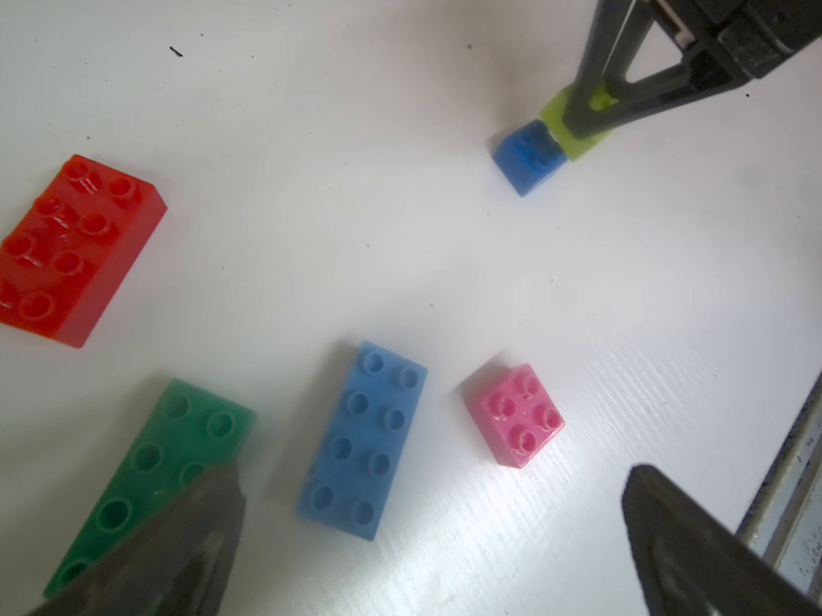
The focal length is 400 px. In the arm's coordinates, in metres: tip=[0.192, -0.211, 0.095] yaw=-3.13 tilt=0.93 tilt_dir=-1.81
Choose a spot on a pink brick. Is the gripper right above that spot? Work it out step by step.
Pink brick: at (515, 413)
Spot straight below the gripper: (381, 472)
Gap right in the picture ≈ 0.060 m
Gap up in the picture ≈ 0.021 m
Picture right, in the arm's axes = (cos(yaw), sin(yaw)) = (cos(-3.13), sin(-3.13)) = (-1.000, -0.012)
Picture up, in the arm's axes = (-sin(yaw), cos(yaw)) = (0.012, -1.000)
Move = gap right × picture right + gap up × picture up = 0.060 × (-1.000, -0.012) + 0.021 × (0.012, -1.000) = (-0.060, -0.022) m
Target = tip + move = (0.192, -0.211) + (-0.060, -0.022) = (0.132, -0.233) m
Length of the move = √((-0.060)² + (-0.022)²) = 0.064 m
Lined up (within 0.02 m)? 0.064 ≥ 0.02, so no
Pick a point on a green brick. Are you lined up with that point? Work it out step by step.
Green brick: at (194, 433)
Spot straight below the gripper: (381, 472)
Gap right in the picture ≈ -0.067 m
Gap up in the picture ≈ 0.014 m
Picture right, in the arm's axes = (cos(yaw), sin(yaw)) = (cos(-3.13), sin(-3.13)) = (-1.000, -0.012)
Picture up, in the arm's axes = (-sin(yaw), cos(yaw)) = (0.012, -1.000)
Move = gap right × picture right + gap up × picture up = -0.067 × (-1.000, -0.012) + 0.014 × (0.012, -1.000) = (0.067, -0.013) m
Target = tip + move = (0.192, -0.211) + (0.067, -0.013) = (0.259, -0.224) m
Length of the move = √(0.067² + (-0.013)²) = 0.068 m
Lined up (within 0.02 m)? 0.068 ≥ 0.02, so no
